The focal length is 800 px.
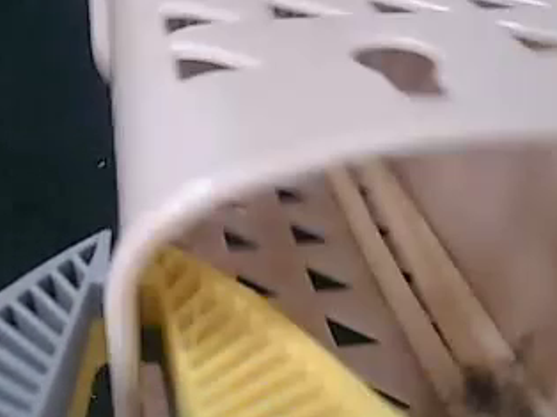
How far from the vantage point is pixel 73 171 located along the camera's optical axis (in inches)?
9.88

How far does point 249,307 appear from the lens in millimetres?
107

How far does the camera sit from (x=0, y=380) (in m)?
0.092

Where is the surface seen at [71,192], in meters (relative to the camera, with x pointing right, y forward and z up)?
(-0.065, 0.249, 0.004)

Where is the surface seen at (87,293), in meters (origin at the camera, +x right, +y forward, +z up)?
(-0.026, 0.110, -0.012)

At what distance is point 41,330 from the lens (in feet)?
0.329

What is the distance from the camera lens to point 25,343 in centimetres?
9.8

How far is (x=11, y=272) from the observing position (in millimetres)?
242

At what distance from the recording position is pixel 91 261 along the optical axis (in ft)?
0.384

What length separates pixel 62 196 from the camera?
0.249m

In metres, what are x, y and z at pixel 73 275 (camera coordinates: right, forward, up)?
(-0.030, 0.116, -0.010)

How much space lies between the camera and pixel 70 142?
0.830 feet
